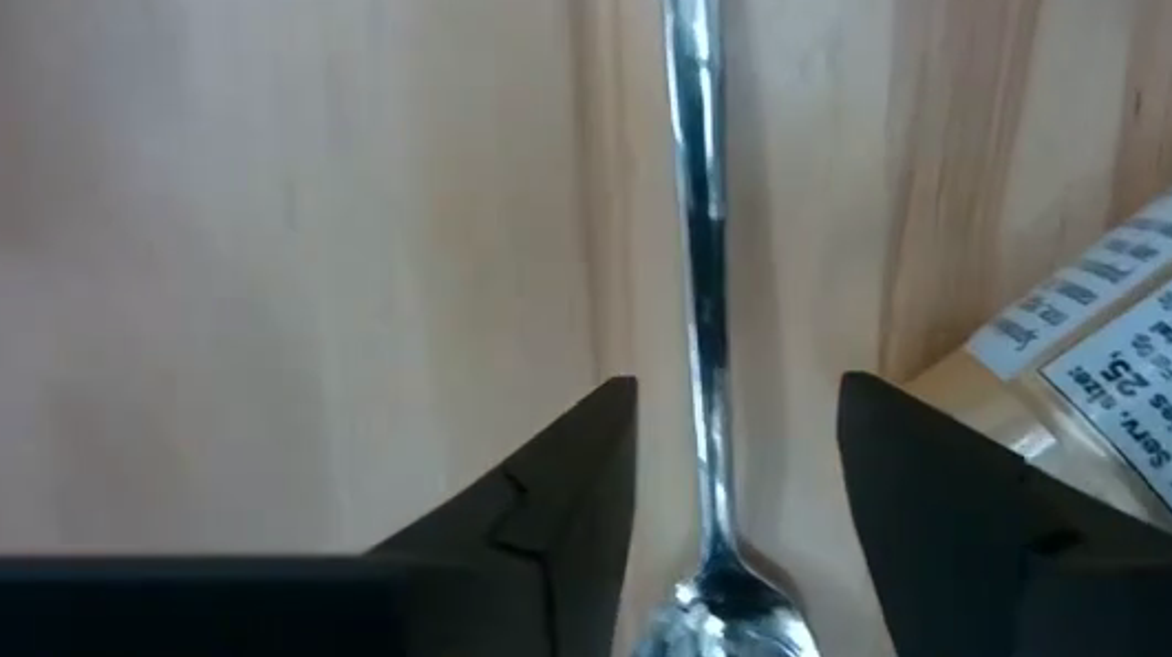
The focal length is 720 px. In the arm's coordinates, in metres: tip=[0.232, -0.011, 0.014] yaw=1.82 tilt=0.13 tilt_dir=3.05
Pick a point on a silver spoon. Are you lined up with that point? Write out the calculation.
Silver spoon: at (700, 316)
Where the gripper would land: (724, 345)
Offset right in the picture ≈ -0.005 m
Offset up in the picture ≈ 0.006 m
Picture right, in the arm's axes = (cos(yaw), sin(yaw)) = (cos(1.82), sin(1.82)) = (-0.247, 0.969)
Picture up, in the arm's axes = (-sin(yaw), cos(yaw)) = (-0.969, -0.247)
Move = offset right × picture right + offset up × picture up = -0.005 × (-0.247, 0.969) + 0.006 × (-0.969, -0.247) = (-0.005, -0.006) m
Goal = tip + move = (0.232, -0.011) + (-0.005, -0.006) = (0.227, -0.017) m
Distance to move = √((-0.005)² + (-0.006)²) = 0.008 m
Lined up (within 0.02 m)? 0.008 < 0.02, so yes
